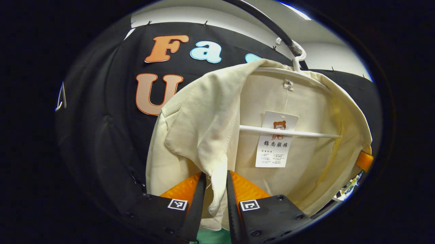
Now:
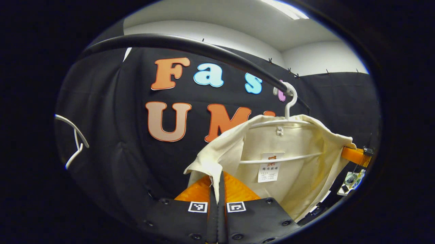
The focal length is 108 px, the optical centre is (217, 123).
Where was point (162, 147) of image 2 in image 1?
[148, 121]
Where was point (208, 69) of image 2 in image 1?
[207, 46]
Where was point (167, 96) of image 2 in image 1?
[159, 68]
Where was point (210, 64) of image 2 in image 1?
[210, 42]
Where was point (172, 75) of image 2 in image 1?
[168, 49]
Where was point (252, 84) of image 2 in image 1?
hidden
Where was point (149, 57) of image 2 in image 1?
[149, 34]
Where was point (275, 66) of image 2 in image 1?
[278, 54]
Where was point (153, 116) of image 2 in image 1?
[142, 88]
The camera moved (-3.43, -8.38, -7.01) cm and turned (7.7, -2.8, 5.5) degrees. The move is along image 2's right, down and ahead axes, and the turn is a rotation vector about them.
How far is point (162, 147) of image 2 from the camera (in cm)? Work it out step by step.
Match in image 1: (148, 121)
Lens distortion: too large to triangulate
Depth: about 78.7 cm
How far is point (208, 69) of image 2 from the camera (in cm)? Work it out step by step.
Match in image 1: (207, 46)
Lens distortion: too large to triangulate
Depth: about 83.7 cm
